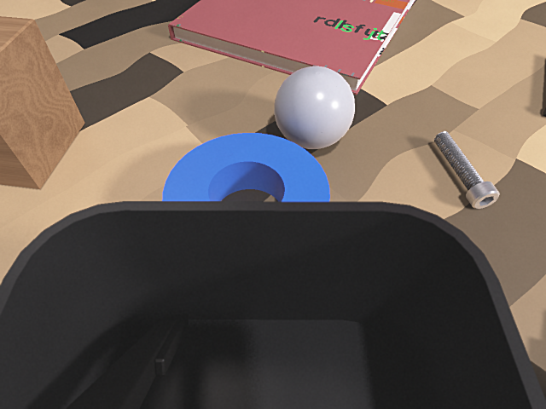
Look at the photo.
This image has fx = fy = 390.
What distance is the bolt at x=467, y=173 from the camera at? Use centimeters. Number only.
18.3
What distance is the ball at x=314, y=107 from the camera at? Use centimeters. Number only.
17.5
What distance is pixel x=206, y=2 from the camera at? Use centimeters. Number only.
28.1
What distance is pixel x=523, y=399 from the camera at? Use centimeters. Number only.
6.8
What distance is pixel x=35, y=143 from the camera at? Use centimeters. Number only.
18.0
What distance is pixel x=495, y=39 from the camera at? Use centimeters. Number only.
27.2
